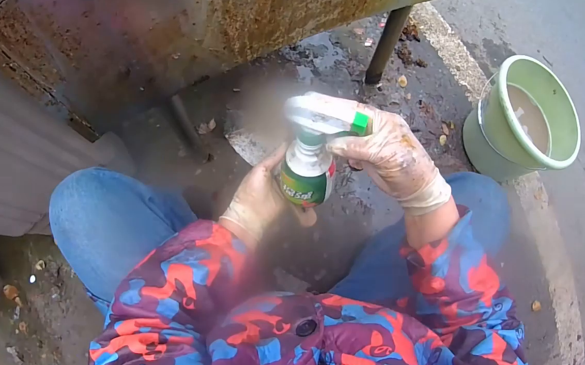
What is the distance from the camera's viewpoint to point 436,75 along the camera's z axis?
98.1 cm

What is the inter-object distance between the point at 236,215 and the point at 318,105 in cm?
19.8

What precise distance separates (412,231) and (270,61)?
80.8 cm

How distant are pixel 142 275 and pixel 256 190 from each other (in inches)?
7.51

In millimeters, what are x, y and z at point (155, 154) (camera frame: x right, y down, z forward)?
(-398, -84, 859)

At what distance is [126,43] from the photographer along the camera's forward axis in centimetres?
30.8

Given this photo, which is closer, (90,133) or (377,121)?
(377,121)

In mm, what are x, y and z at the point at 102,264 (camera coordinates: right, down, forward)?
(-239, 105, 339)

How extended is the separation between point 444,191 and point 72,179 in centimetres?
44.5

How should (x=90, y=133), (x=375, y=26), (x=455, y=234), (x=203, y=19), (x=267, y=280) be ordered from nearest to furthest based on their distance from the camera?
(x=455, y=234) → (x=203, y=19) → (x=90, y=133) → (x=267, y=280) → (x=375, y=26)

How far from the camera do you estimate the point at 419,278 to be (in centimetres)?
32.9

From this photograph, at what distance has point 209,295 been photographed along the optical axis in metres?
0.355

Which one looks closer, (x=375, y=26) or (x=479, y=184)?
(x=479, y=184)

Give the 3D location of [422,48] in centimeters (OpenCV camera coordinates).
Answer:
(47.9, -47.9, 100.0)

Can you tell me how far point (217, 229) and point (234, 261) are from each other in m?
0.049

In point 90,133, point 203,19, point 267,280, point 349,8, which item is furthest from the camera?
point 267,280

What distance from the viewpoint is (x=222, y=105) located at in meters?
0.948

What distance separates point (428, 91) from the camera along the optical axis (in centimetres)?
96.5

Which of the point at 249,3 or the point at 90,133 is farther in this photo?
the point at 90,133

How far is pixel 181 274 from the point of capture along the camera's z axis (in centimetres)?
34.3

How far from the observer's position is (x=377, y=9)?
514 mm

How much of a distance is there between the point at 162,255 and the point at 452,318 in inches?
14.22

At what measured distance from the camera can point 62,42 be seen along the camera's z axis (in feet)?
0.809
